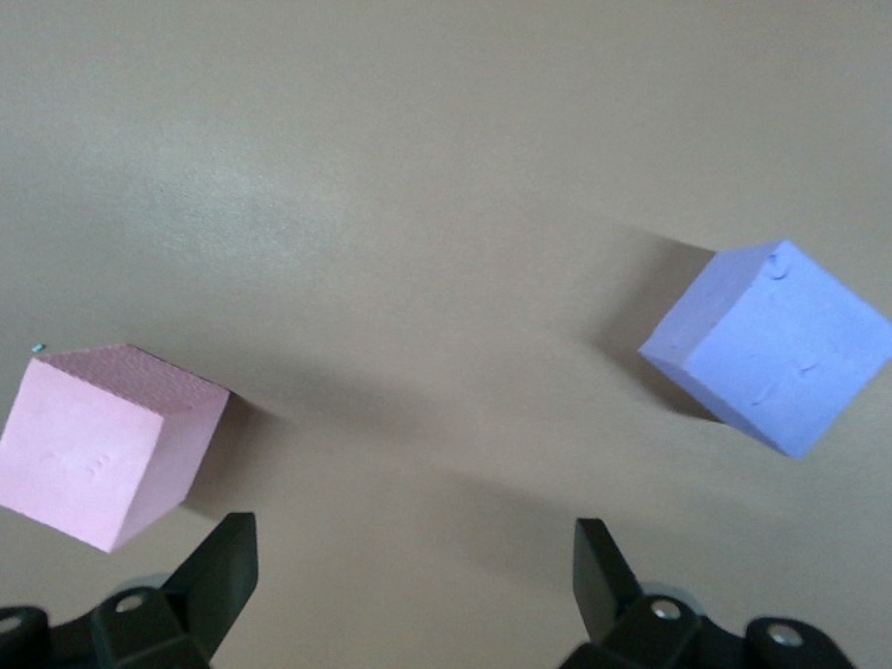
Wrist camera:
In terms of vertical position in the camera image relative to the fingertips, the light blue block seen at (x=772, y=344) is further up.
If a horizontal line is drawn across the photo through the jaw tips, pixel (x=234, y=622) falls below it.
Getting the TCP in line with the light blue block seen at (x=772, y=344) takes 0.132m right and 0.057m up.
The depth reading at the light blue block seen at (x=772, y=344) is 0.203m.
